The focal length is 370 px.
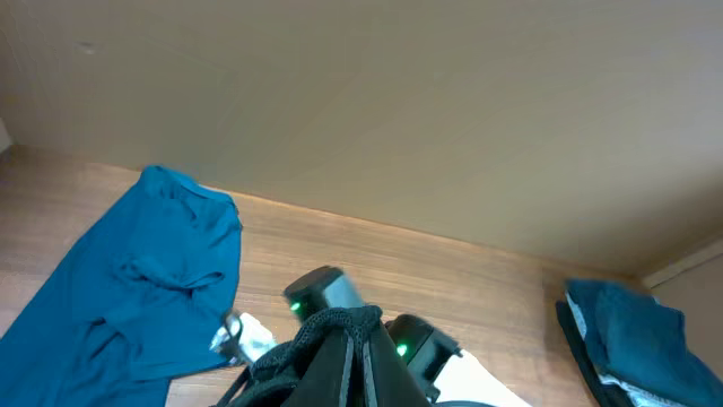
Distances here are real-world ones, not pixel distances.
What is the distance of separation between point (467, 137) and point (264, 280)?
469mm

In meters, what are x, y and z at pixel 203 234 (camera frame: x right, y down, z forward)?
(-0.302, 0.058, 0.699)

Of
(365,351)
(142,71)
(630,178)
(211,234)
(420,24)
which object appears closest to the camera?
(365,351)

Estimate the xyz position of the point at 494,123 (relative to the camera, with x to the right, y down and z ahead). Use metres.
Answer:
(0.243, -0.148, 0.672)

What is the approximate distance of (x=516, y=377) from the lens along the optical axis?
2.323 feet

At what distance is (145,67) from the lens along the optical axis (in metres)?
0.604

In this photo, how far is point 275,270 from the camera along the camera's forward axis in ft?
2.338

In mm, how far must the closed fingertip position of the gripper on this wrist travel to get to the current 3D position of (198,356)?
558

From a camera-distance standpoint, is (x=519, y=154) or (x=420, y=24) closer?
(x=420, y=24)

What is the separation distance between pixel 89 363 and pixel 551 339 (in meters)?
0.852

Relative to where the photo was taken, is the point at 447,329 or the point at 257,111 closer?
the point at 257,111

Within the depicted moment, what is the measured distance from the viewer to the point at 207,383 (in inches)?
21.39

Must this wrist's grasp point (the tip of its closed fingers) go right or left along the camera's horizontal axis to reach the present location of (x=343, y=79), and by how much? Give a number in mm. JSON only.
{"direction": "left", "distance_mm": 29}

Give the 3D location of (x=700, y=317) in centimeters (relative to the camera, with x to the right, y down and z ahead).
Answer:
(85.7, 28.5, 91.7)

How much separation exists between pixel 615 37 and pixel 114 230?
88.8cm

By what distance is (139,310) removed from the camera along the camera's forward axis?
0.565 m

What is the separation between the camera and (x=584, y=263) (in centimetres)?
100.3

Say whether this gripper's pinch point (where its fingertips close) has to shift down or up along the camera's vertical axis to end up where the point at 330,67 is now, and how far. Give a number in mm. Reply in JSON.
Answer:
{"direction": "up", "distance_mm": 257}

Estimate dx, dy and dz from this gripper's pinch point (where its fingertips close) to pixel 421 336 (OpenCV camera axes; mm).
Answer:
(55, 85, 233)

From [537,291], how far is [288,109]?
2.349ft

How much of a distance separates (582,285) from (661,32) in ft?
1.806

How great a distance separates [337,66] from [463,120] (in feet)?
0.811

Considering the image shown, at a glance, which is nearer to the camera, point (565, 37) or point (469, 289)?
point (565, 37)

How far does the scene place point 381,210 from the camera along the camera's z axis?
858 mm

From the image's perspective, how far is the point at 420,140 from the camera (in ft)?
2.309

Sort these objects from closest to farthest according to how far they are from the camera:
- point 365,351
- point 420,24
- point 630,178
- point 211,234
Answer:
point 365,351 → point 420,24 → point 211,234 → point 630,178

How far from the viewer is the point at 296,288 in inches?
14.50
